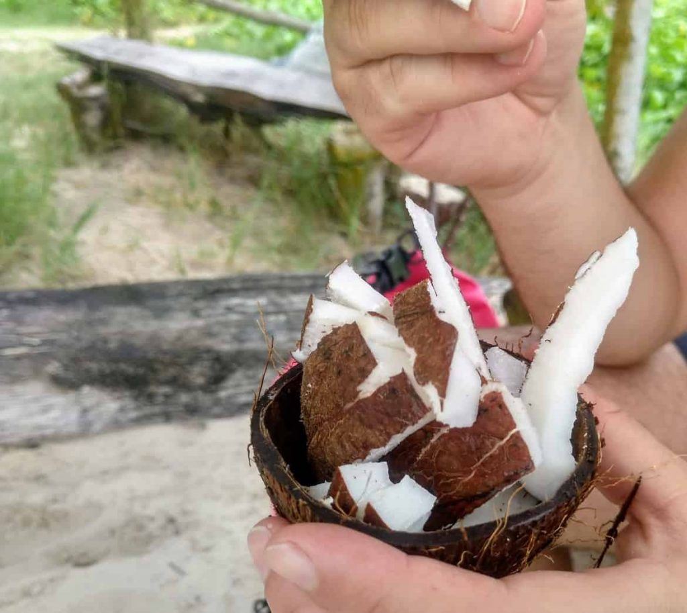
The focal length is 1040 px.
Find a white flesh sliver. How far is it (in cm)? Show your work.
Pixel: (573, 360)
Endpoints: (530, 492), (630, 228)
Size in pixels = √((630 − 530)² + (492 − 228)²) = 282 px
Physical size ≈ 8.6 cm
Depth = focal length × physical size / size in pixels = 1040 × 8.6 / 282 = 31.7 cm
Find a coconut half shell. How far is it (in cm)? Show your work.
Pixel: (437, 545)
Endpoints: (253, 454), (564, 526)
Size in pixels = √((564 − 253)² + (526 − 454)²) = 319 px
Physical size ≈ 9.5 cm
Depth = focal length × physical size / size in pixels = 1040 × 9.5 / 319 = 31.0 cm
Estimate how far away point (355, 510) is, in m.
0.30
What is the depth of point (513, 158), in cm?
46.8
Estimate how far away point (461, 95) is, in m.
0.37
